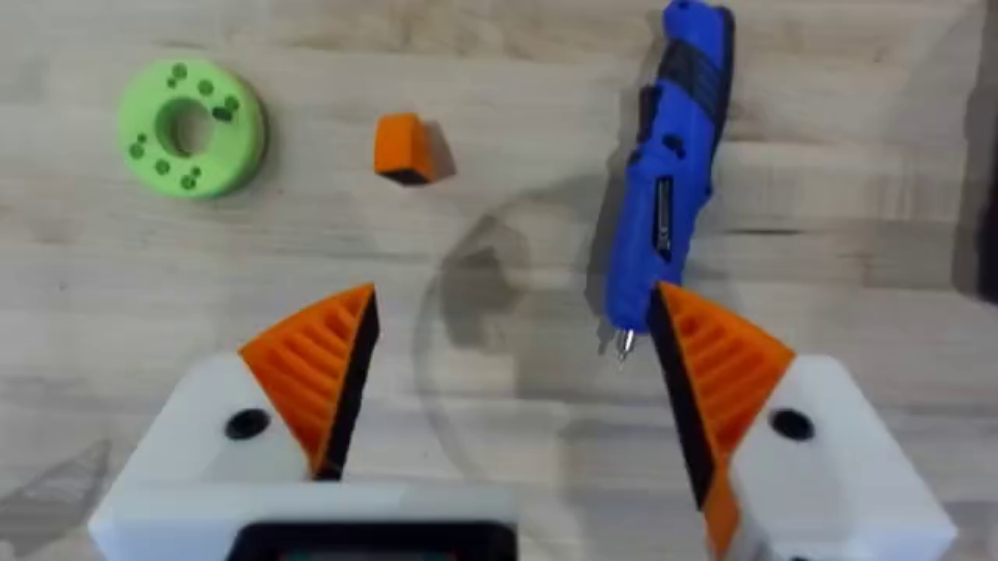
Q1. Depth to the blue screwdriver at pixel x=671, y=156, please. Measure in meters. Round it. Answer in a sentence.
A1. The blue screwdriver at pixel x=671, y=156 appears at a camera distance of 0.34 m.

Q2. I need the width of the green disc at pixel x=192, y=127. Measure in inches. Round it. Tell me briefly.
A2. The green disc at pixel x=192, y=127 measures 4 in across.

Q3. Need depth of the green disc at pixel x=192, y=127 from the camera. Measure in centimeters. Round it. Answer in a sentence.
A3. The camera is separated from the green disc at pixel x=192, y=127 by 38 cm.

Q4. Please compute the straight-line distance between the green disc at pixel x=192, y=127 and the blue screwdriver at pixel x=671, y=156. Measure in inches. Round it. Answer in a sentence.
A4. The actual distance between the green disc at pixel x=192, y=127 and the blue screwdriver at pixel x=671, y=156 is close to 12 in.

